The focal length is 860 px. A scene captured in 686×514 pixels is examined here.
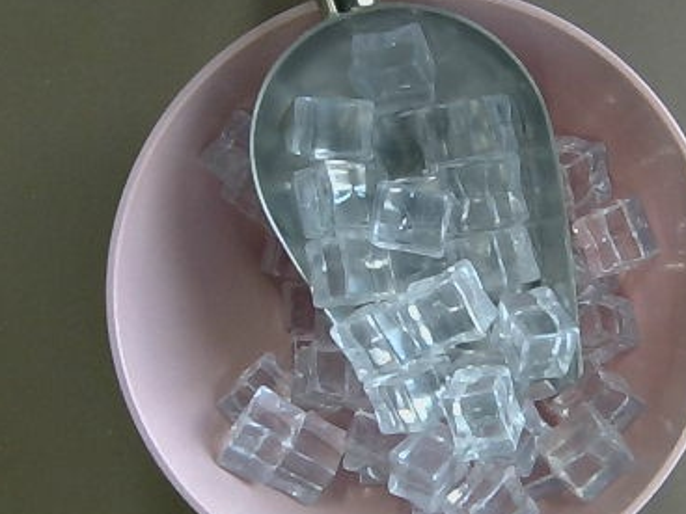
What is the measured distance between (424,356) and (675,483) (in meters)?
0.150

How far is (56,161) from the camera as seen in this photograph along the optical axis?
1.307 feet

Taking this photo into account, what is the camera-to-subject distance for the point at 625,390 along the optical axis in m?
0.302

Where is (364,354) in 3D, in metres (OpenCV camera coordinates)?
(0.007, 0.033, 0.289)

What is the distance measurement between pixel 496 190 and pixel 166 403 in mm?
133

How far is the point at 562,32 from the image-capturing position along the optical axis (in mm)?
277

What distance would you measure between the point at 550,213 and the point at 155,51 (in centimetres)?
20.5

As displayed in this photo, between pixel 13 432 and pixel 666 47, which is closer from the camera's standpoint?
pixel 666 47

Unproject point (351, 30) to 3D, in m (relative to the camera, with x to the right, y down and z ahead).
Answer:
(0.003, -0.070, 0.270)

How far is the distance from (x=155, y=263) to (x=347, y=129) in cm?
8.2

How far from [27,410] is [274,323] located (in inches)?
4.74

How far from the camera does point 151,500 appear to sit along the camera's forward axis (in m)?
0.384

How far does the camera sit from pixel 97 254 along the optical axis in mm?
394

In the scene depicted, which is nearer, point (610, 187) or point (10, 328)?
point (610, 187)

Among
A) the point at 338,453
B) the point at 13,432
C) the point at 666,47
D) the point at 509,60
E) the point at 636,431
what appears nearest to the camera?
the point at 509,60

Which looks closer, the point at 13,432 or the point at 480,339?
the point at 480,339

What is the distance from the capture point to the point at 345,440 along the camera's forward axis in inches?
12.55

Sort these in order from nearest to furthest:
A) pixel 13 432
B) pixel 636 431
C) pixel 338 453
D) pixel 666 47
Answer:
1. pixel 636 431
2. pixel 338 453
3. pixel 666 47
4. pixel 13 432

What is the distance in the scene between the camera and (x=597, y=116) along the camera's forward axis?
0.303 metres

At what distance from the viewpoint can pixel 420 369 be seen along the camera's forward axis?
0.285m

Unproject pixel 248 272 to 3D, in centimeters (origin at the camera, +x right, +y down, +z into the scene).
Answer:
(-3.8, 0.7, 35.6)

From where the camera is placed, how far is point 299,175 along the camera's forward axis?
0.294 meters

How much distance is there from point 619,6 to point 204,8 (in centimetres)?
18.3
